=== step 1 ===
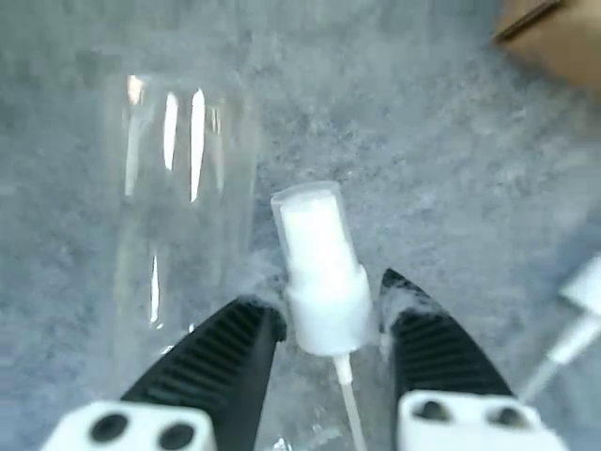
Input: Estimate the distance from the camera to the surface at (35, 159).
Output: 13.8 cm, roughly.
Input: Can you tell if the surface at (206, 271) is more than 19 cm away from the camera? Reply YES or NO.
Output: NO
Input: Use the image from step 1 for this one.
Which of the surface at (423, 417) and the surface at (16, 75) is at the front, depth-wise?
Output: The surface at (423, 417), by the look of it.
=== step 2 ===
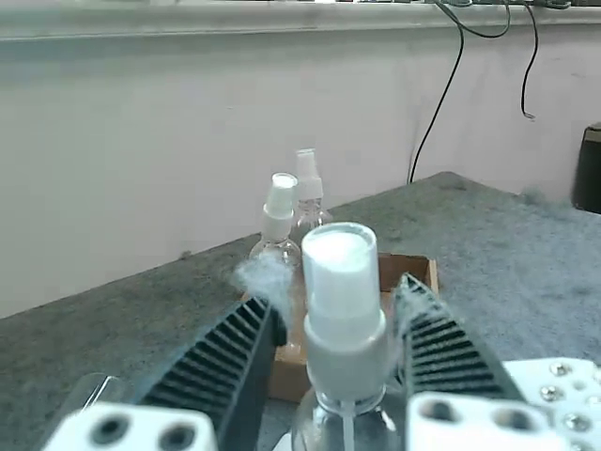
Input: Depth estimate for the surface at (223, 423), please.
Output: Somewhere near 8.1 cm.
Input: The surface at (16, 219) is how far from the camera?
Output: The camera is 39.6 cm from the surface at (16, 219).
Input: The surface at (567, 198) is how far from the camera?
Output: That's 98.9 cm.
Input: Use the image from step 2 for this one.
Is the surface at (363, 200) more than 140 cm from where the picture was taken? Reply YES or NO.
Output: NO
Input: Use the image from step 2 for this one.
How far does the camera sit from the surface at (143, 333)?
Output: I'd say 38.3 cm.
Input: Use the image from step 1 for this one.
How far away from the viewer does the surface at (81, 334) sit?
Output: Estimated at 15.3 cm.
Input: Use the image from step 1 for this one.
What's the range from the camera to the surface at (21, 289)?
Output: Maybe 15.1 cm.
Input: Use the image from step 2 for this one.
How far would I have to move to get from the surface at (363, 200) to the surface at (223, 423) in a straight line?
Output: Around 58.8 cm, point to point.
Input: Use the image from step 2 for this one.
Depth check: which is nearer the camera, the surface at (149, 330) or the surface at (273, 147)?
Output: The surface at (149, 330) is nearer the lens.
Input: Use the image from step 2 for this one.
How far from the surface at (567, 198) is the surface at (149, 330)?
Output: Around 97.9 cm.
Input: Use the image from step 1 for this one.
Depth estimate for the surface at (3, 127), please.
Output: 13.6 cm, roughly.
